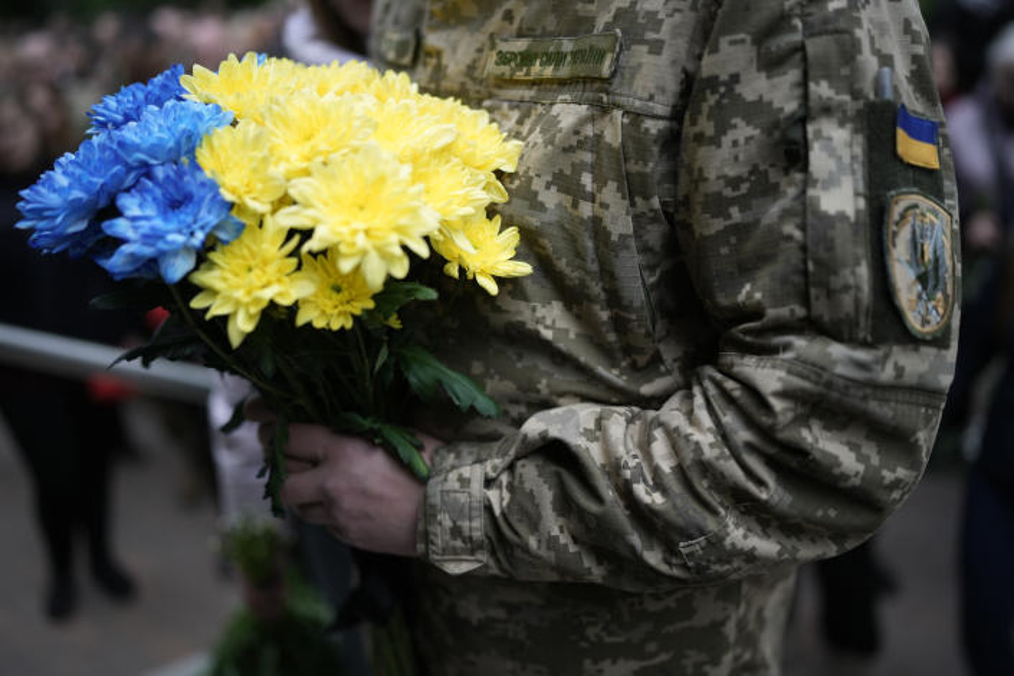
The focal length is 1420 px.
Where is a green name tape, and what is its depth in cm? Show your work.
Pixel: (554, 58)
Endpoints: (486, 61), (617, 53)
Size in pixels = √((617 − 486)² + (61 − 53)²) = 131 px
Real size ≈ 9.9 cm
Depth = focal length × real size / size in pixels = 1420 × 9.9 / 131 = 107.3 cm
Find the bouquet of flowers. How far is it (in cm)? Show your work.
Pixel: (289, 230)
Endpoints: (61, 157), (496, 291)
Size in pixels = √((496 − 61)² + (291 − 157)²) = 455 px
Real size ≈ 31.3 cm
Depth = focal length × real size / size in pixels = 1420 × 31.3 / 455 = 97.7 cm
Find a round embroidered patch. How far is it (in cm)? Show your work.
Pixel: (919, 262)
Endpoints: (912, 192), (929, 338)
Size in pixels = √((929 − 912)² + (338 − 192)²) = 147 px
Real size ≈ 10.0 cm
Depth = focal length × real size / size in pixels = 1420 × 10.0 / 147 = 96.6 cm
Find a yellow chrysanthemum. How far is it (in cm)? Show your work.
Pixel: (363, 212)
Endpoints: (295, 179), (427, 246)
Size in pixels = √((427 − 295)² + (246 − 179)²) = 148 px
Real size ≈ 9.7 cm
Depth = focal length × real size / size in pixels = 1420 × 9.7 / 148 = 93.1 cm
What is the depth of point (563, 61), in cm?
105.7
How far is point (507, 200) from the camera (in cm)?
106.3
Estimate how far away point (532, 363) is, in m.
1.081
